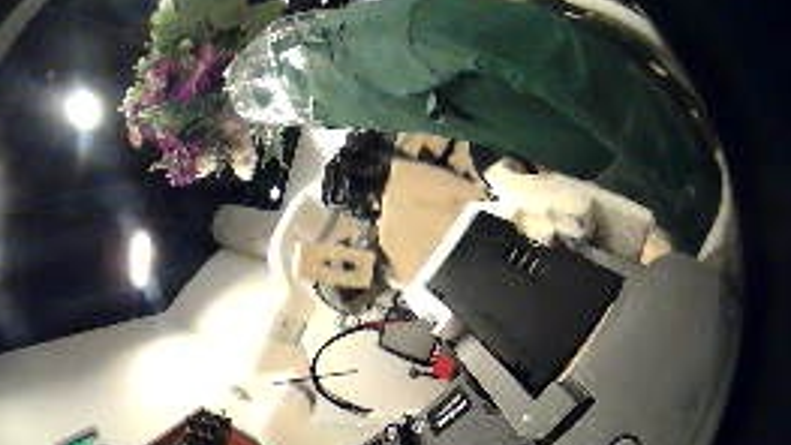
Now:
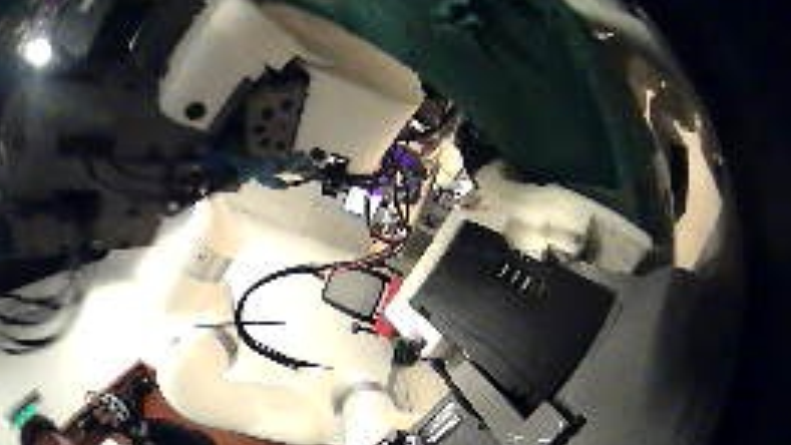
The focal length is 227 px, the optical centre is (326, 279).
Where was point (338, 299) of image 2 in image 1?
[399, 347]
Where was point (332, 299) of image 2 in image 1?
[394, 347]
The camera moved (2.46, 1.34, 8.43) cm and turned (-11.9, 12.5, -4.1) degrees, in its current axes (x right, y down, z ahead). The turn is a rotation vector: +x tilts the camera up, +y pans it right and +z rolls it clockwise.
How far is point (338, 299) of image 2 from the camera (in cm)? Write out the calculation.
In image 1: (399, 347)
Lens distortion: small
Corrected for the turn = (399, 347) rotated by (11.9, -12.5, 4.1) degrees = (342, 299)
Parallax in x = 342 − 338 = 4 px, too small to triangulate
Depth ≈ 212.3 cm
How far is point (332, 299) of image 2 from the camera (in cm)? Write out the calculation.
In image 1: (394, 347)
Lens distortion: small
Corrected for the turn = (394, 347) rotated by (11.9, -12.5, 4.1) degrees = (338, 299)
Parallax in x = 338 − 332 = 6 px, too small to triangulate
Depth ≈ 213.2 cm
